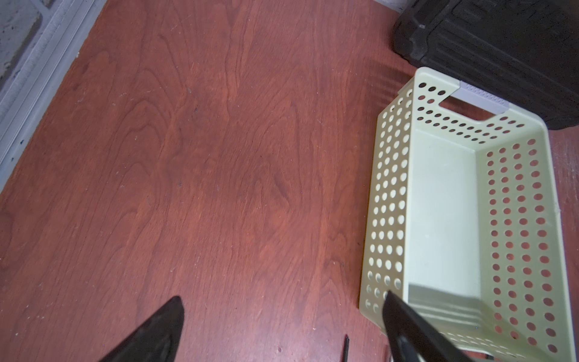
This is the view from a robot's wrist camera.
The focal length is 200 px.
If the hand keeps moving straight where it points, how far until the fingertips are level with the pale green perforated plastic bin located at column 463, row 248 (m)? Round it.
Roughly 0.16 metres.
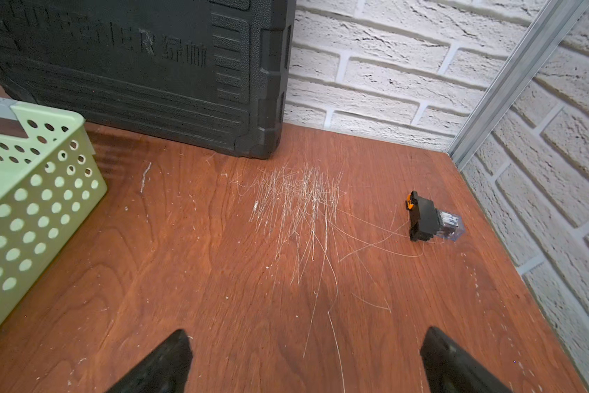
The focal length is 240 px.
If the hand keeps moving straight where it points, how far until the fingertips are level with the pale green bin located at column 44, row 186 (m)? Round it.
Roughly 0.11 metres.
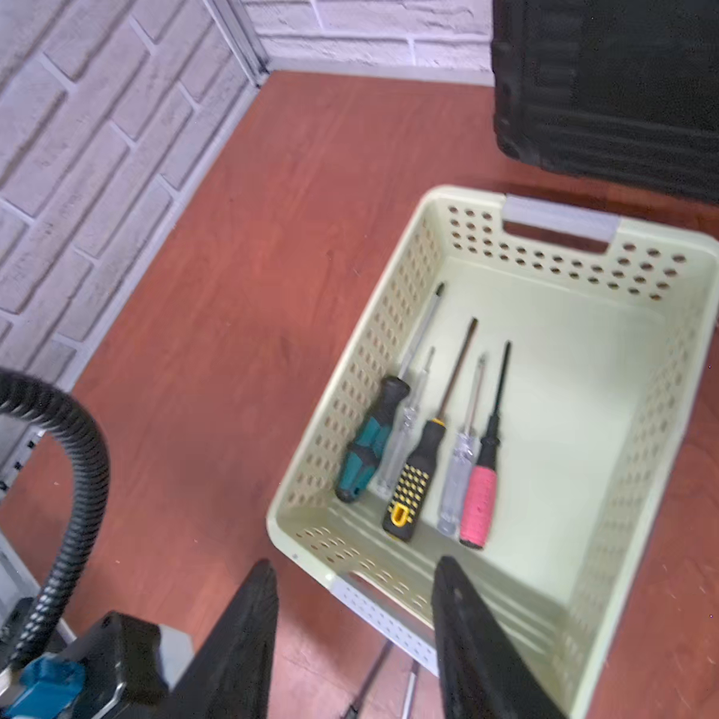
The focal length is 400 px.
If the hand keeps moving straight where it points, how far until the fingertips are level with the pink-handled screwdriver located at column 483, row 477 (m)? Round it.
Roughly 0.18 metres.
